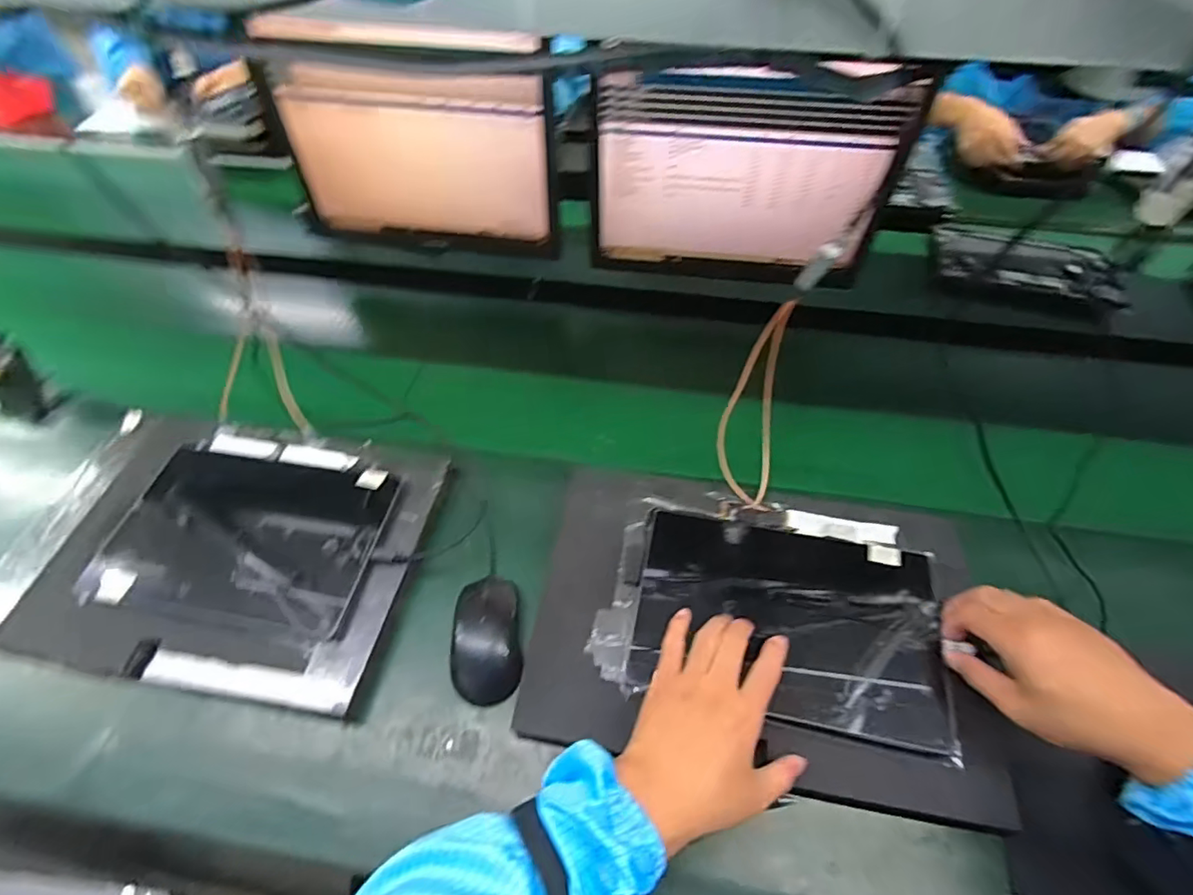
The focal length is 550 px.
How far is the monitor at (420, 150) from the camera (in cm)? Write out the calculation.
Endpoints: (256, 78), (550, 78)
Real size ≈ 38.3 cm
Size in the image = 550 - 256 = 294 px
Depth = focal length × real size / size in the image = 550 × 38.3 / 294 = 71.6 cm
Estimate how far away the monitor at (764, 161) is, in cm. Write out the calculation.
Endpoints: (592, 122), (922, 126)
Real size ≈ 40.1 cm
Size in the image = √((922 - 592)² + (126 - 122)²) = 330 px
Depth = focal length × real size / size in the image = 550 × 40.1 / 330 = 66.8 cm
